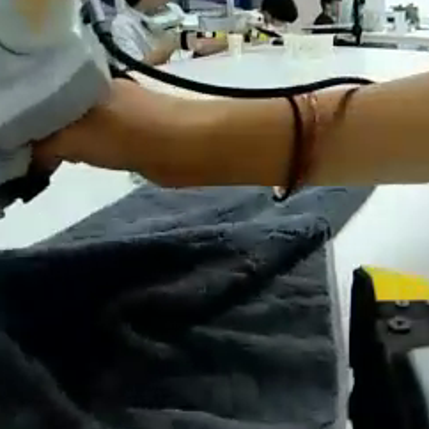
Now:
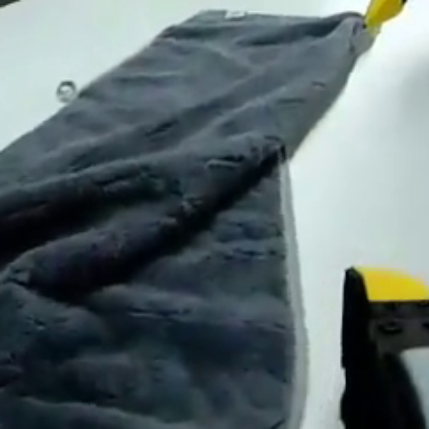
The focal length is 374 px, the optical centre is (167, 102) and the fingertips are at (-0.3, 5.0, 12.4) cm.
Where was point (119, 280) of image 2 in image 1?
[201, 322]
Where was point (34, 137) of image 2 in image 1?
[114, 210]
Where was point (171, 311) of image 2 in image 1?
[243, 345]
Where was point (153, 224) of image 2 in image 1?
[228, 277]
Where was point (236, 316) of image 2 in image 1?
[294, 349]
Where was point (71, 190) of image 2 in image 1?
[161, 244]
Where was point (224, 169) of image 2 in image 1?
[282, 240]
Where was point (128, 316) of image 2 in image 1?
[209, 349]
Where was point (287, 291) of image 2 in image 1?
[333, 332]
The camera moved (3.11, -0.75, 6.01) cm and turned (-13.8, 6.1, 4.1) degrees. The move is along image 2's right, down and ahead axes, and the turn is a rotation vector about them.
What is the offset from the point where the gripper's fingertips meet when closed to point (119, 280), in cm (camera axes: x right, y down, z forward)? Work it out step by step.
Same point in image 1: (201, 322)
Lens distortion: too large to triangulate
Depth by eye ≈ 17.5 cm
Right of the camera ≈ -2.5 cm
Down from the camera ≈ 9.1 cm
Offset = (right, down, depth) − fingertips = (-2.5, 9.1, 17.5) − (-0.3, 5.0, 12.4) = (-2.2, 4.1, 5.1) cm
Is that point where the fingertips would close? no
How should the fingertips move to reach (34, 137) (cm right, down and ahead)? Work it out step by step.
Same point in image 1: (114, 210)
Lens distortion: too large to triangulate
Depth by eye ≈ 33.3 cm
Right of the camera ≈ -12.4 cm
Down from the camera ≈ 3.3 cm
Offset = (right, down, depth) − fingertips = (-12.4, 3.3, 33.3) − (-0.3, 5.0, 12.4) = (-12.1, -1.7, 20.9) cm
Is that point where the fingertips would close? no
